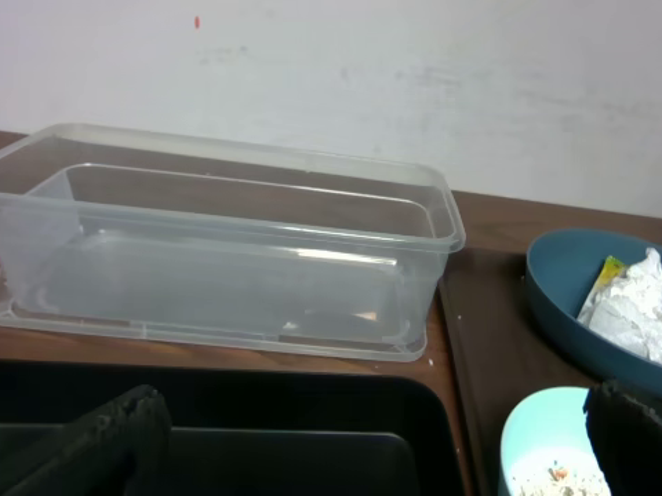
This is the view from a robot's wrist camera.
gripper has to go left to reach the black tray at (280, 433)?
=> yes
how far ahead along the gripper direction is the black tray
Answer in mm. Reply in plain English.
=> I'd say 119 mm.
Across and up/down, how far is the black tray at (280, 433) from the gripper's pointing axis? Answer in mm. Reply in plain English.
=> Move the gripper 55 mm to the left and 143 mm down.
